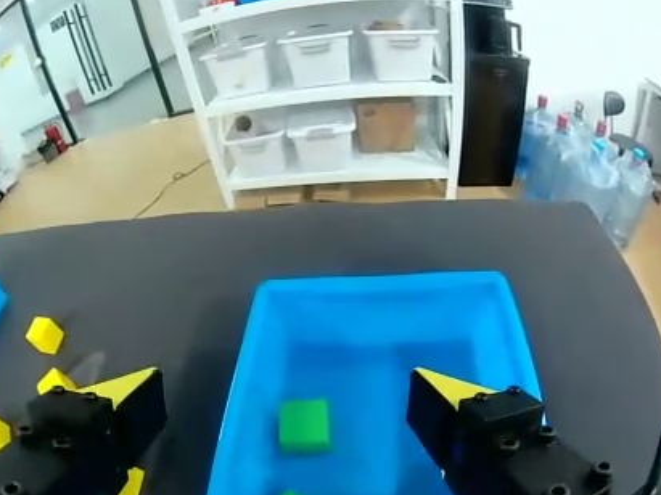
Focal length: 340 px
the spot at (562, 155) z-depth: 1110 mm.
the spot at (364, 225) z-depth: 371 mm.
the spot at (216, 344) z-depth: 277 mm.
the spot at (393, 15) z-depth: 1399 mm.
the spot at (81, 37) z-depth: 2310 mm.
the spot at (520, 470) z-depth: 54 mm.
